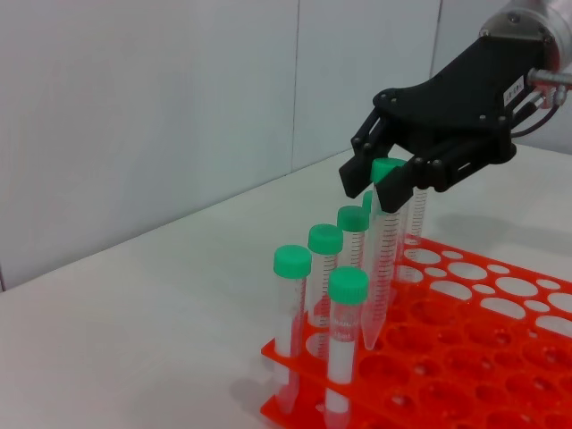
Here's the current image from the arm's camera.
**Need depth of the tube near 382,269 from the camera.
1. 64.9cm
2. 34.8cm
3. 121.1cm
4. 226.0cm**
2

**what depth is point 353,330 at
1. 28.9cm
2. 15.0cm
3. 7.8cm**
1

**Please identify which of the rack near 466,363 and point 20,166 is nearest the camera.
1. the rack near 466,363
2. point 20,166**
1

**From where the camera sits, does point 134,130 lie nearer than point 239,322?
1. No
2. Yes**
1

**Based on this photo, what's the distance between point 366,16 and the tube near 382,269?
1. 52.6cm
2. 24.8cm**
1

**In this picture, how far from the camera is point 366,16?
1. 54.2cm
2. 108.2cm
3. 76.6cm
4. 38.4cm**
3

